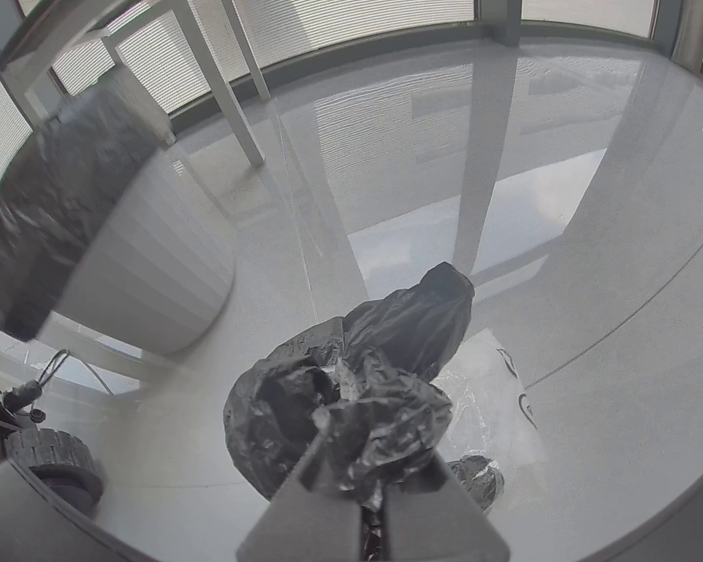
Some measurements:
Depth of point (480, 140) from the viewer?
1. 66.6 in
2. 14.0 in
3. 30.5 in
2

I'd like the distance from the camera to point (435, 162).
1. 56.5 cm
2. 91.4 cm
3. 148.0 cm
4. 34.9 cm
4

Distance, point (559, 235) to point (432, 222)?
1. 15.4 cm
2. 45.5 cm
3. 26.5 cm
1

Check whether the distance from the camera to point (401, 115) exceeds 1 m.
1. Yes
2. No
2

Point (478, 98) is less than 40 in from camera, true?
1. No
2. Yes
2

